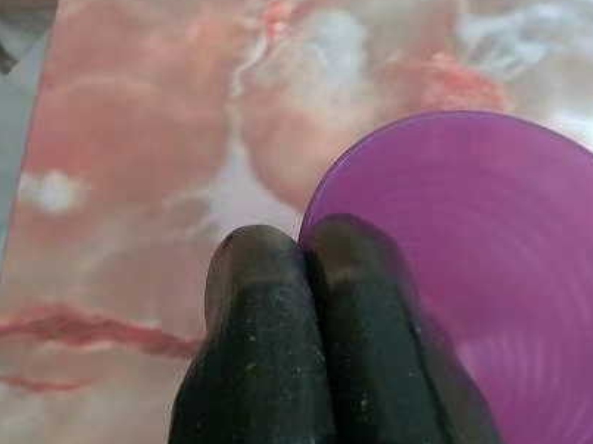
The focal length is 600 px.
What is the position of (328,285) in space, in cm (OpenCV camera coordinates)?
(0.4, 0.8, 7.7)

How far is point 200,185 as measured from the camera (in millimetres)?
210

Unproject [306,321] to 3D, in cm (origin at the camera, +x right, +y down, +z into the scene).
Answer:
(0.1, 1.1, 6.9)

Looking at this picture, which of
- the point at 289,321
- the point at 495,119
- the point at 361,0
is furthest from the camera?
the point at 361,0

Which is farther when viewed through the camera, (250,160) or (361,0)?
(361,0)

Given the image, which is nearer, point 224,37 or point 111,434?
point 111,434

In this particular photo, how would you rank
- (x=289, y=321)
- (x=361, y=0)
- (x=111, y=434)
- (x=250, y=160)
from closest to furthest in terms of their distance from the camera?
(x=289, y=321)
(x=111, y=434)
(x=250, y=160)
(x=361, y=0)

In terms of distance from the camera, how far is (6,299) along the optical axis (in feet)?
0.613

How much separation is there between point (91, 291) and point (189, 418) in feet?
0.464

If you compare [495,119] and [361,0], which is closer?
[495,119]

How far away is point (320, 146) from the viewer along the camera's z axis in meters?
0.221

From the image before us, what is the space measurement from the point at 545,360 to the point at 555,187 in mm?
39

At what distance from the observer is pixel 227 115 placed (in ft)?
0.736

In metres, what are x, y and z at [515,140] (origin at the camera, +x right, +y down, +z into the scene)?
(0.049, -0.019, 0.136)

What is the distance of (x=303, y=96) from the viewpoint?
23.1cm

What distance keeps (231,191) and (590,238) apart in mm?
117

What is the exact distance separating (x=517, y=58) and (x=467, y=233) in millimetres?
133

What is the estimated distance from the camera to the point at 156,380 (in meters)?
0.179

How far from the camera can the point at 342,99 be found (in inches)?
9.10

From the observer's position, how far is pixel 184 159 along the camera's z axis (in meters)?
0.214

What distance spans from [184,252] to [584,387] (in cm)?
12.3

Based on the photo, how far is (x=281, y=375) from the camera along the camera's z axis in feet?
0.199

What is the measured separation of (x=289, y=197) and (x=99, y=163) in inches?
2.76
